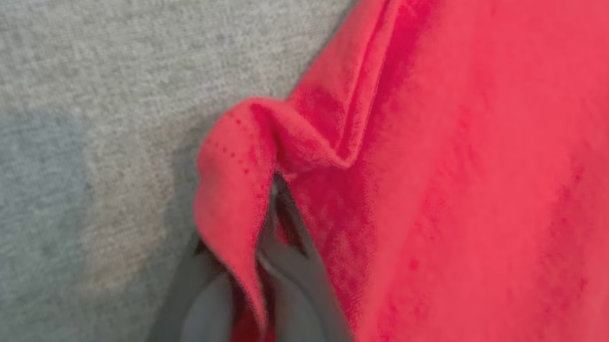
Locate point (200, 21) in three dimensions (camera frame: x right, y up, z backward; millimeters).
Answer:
(-20, 29, -89)

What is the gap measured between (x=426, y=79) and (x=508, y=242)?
1.85 inches

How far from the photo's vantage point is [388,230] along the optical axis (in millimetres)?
104

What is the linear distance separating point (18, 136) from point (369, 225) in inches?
2.74

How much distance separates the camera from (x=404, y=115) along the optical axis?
4.17 inches

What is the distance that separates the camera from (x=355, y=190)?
102 millimetres

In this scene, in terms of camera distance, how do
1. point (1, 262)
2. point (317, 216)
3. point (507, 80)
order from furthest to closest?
point (507, 80) → point (317, 216) → point (1, 262)

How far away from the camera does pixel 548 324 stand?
129 millimetres

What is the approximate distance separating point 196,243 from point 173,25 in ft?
0.13

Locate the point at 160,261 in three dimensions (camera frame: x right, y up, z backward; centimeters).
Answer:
(-2.7, -1.7, -8.7)

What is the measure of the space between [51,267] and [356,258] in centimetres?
5.9

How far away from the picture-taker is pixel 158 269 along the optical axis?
3.41 inches

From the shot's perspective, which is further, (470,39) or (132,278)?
(470,39)

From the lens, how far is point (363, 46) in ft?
0.33

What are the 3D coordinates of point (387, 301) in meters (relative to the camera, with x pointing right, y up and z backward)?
(0.018, -0.028, -0.107)

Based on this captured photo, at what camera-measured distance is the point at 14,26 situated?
2.89 inches

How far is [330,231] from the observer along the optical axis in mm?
101

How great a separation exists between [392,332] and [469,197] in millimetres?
36

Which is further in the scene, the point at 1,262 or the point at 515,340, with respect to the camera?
the point at 515,340

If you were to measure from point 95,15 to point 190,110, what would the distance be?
24 millimetres

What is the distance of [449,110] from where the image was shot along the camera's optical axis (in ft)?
0.37

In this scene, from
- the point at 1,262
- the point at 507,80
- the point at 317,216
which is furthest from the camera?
the point at 507,80

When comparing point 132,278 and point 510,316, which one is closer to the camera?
point 132,278
